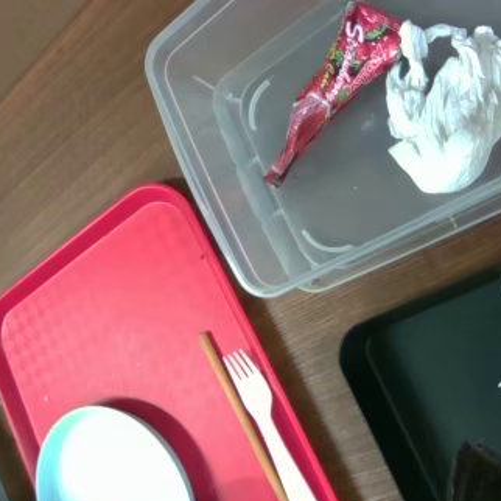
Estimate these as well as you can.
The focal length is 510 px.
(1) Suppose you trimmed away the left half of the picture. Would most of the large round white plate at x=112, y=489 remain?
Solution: no
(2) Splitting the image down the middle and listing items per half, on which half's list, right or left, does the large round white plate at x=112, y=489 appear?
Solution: left
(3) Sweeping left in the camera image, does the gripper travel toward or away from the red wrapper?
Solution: away from
